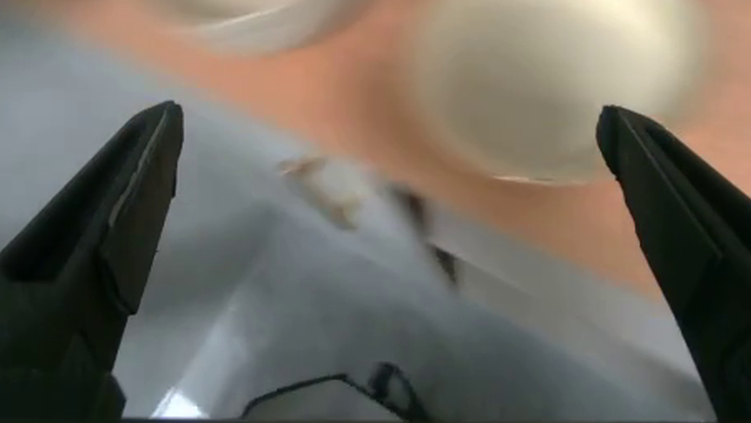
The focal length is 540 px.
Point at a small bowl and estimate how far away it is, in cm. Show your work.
Pixel: (561, 32)
Opposite edges: (408, 63), (707, 63)
Size in the image = 707 - 408 = 299 px
Actual size ≈ 15.4 cm
Distance from the camera = focal length × actual size / size in the image = 540 × 15.4 / 299 = 27.8 cm
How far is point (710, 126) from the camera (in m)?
0.26
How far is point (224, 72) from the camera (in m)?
0.38
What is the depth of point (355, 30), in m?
0.35
